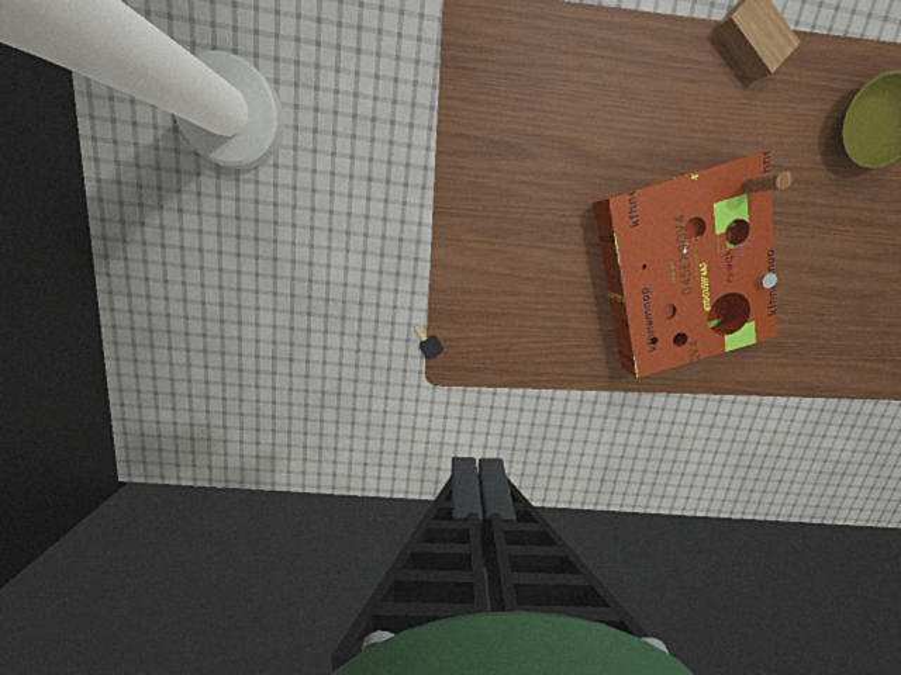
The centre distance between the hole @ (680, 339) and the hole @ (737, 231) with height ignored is 4.7 in.
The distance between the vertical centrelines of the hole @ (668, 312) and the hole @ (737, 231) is 4.0 in.
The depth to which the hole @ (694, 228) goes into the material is 0.4 in.
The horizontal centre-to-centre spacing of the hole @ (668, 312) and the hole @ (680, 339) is 1.4 in.
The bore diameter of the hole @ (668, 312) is 0.7 in.
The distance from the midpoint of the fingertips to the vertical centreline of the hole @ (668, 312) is 9.5 in.
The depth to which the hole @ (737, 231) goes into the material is 0.6 in.
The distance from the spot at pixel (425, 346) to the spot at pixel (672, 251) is 10.7 in.
